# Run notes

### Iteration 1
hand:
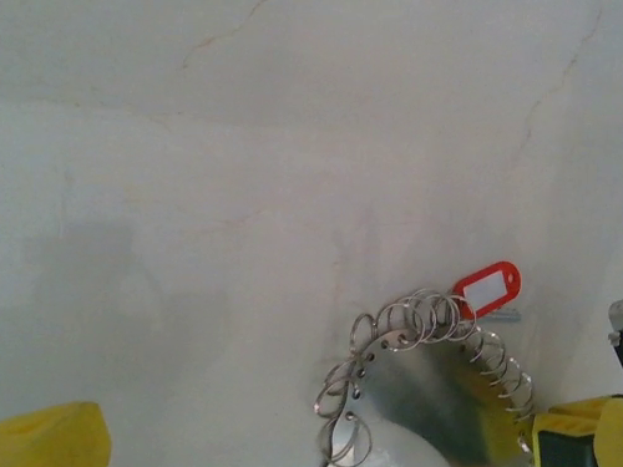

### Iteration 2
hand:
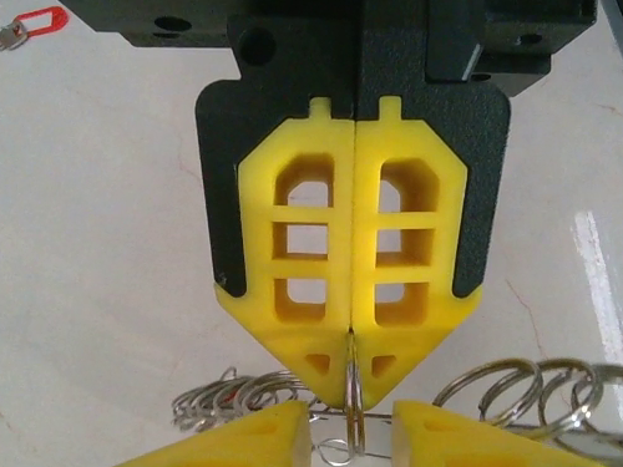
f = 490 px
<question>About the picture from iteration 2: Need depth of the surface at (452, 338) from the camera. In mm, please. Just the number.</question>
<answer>225</answer>
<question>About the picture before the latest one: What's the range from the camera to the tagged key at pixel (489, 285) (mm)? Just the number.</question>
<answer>257</answer>
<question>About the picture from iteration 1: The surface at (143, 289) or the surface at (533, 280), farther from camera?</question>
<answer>surface at (533, 280)</answer>
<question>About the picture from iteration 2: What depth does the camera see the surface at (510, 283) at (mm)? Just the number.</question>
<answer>231</answer>
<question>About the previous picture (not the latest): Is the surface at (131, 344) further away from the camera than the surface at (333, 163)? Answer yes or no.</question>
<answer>no</answer>
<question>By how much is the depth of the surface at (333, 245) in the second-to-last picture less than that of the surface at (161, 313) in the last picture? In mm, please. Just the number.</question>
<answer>41</answer>
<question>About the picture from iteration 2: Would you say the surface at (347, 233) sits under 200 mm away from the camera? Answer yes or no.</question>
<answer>yes</answer>
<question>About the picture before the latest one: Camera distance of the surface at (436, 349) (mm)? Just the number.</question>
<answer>244</answer>
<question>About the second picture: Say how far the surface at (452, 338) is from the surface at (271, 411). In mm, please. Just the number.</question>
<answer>159</answer>
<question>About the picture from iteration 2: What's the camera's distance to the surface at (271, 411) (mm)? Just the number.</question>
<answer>85</answer>
